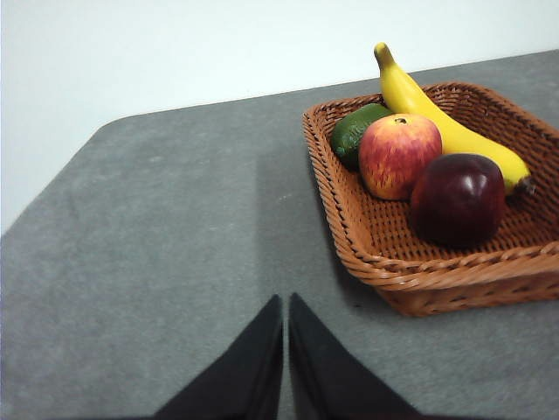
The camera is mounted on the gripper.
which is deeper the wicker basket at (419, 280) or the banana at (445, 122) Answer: That's the banana.
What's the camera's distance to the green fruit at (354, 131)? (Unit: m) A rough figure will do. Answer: Estimated at 0.38 metres.
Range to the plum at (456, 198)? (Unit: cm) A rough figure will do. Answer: Around 27 centimetres.
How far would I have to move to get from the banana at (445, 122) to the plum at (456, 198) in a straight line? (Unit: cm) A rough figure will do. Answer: I'd say 13 centimetres.
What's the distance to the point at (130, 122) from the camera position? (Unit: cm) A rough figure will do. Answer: Close to 68 centimetres.
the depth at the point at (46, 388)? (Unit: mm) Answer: Estimated at 247 millimetres.
